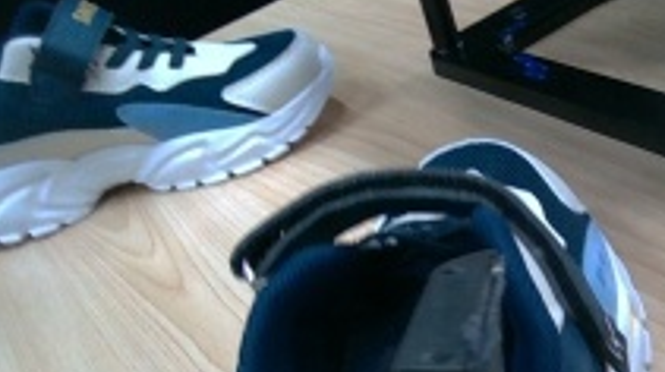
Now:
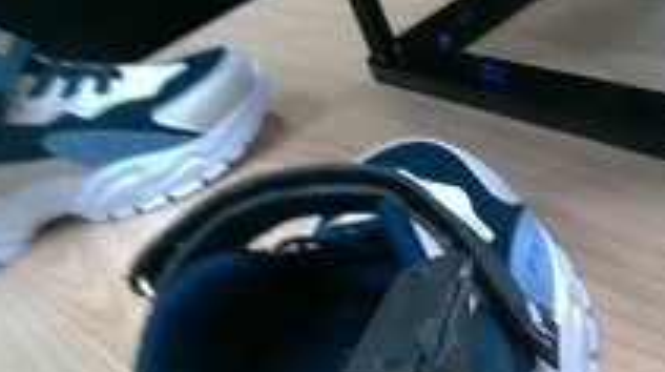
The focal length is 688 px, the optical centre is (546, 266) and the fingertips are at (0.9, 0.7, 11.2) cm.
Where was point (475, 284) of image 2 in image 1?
[562, 294]
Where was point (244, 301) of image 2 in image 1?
[332, 292]
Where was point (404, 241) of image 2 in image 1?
[504, 249]
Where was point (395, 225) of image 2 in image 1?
[494, 233]
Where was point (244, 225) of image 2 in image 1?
[339, 219]
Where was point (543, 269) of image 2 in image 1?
[609, 279]
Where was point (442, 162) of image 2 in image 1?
[514, 166]
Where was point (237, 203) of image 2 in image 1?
[339, 198]
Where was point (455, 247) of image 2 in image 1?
[546, 258]
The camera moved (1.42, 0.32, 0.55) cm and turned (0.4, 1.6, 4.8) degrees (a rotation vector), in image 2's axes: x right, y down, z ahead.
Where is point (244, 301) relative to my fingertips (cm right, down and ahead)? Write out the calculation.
Same point in image 1: (332, 292)
Lens distortion: small
Without the rotation = (332, 292) rotated by (-0.4, -1.6, -4.8) degrees = (314, 316)
Disparity in x = 314 − 244 = 70 px
Pixels from centre = 314 − 546 = -232 px
Depth = (focal length × move right − pixels from centre × move ahead) ÷ disparity = (688 × 1.42 − (-232) × 0.55) ÷ 70 = (976.96 − (-127.6)) ÷ 70 = 1104.56 ÷ 70 = 15.8 cm
Right of the camera = (x − centre x) × depth ÷ focal length = (244 − 546) × 15.8 ÷ 688 = -6.9 cm
Down from the camera = (y − centre y) × depth ÷ focal length = (301 − 266) × 15.8 ÷ 688 = 0.8 cm
Offset = (right, down, depth) − fingertips = (-6.9, 0.8, 15.8) − (0.9, 0.7, 11.2) = (-7.8, 0.1, 4.6) cm
Is that point where the fingertips would close? no
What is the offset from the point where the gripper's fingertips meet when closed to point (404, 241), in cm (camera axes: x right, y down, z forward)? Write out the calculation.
Same point in image 1: (504, 249)
Lens distortion: small
Without the rotation = (504, 249) rotated by (-0.4, -1.6, -4.8) degrees = (484, 258)
Disparity in x = 484 − 404 = 80 px
Pixels from centre = 484 − 546 = -62 px
Depth = (focal length × move right − pixels from centre × move ahead) ÷ disparity = (688 × 1.42 − (-62) × 0.55) ÷ 80 = (976.96 − (-34.1)) ÷ 80 = 1011.06 ÷ 80 = 12.6 cm
Right of the camera = (x − centre x) × depth ÷ focal length = (404 − 546) × 12.6 ÷ 688 = -2.6 cm
Down from the camera = (y − centre y) × depth ÷ focal length = (241 − 266) × 12.6 ÷ 688 = -0.5 cm
Offset = (right, down, depth) − fingertips = (-2.6, -0.5, 12.6) − (0.9, 0.7, 11.2) = (-3.5, -1.2, 1.4) cm
Is that point where the fingertips would close? no
